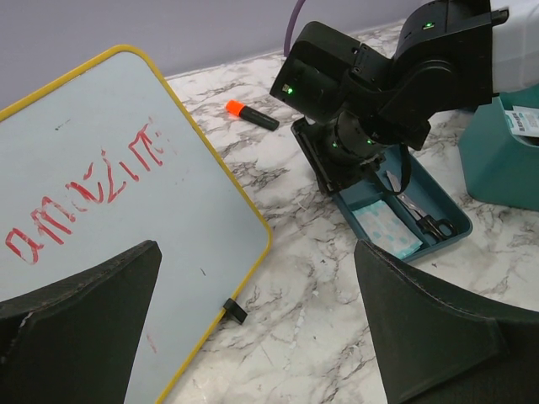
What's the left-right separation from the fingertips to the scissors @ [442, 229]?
25.6 cm right
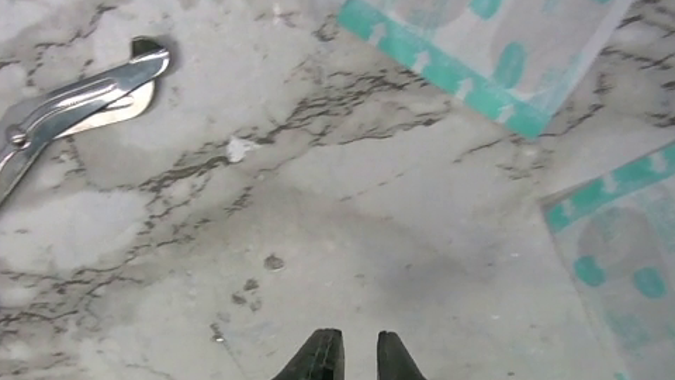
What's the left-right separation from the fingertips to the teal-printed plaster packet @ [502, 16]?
3.8 cm right
